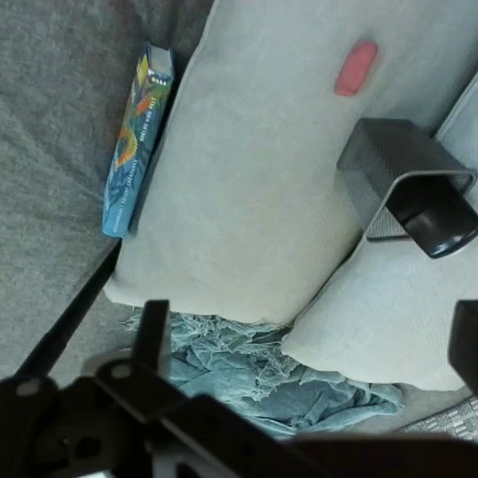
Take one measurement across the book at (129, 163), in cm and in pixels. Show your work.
Actual size: about 26.2 cm
Endpoints: (110, 236), (161, 48)
Size in pixels = sqrt((161 - 110)^2 + (236 - 48)^2) = 195 px
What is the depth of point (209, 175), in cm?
62.6
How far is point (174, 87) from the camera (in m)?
0.65
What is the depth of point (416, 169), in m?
0.49
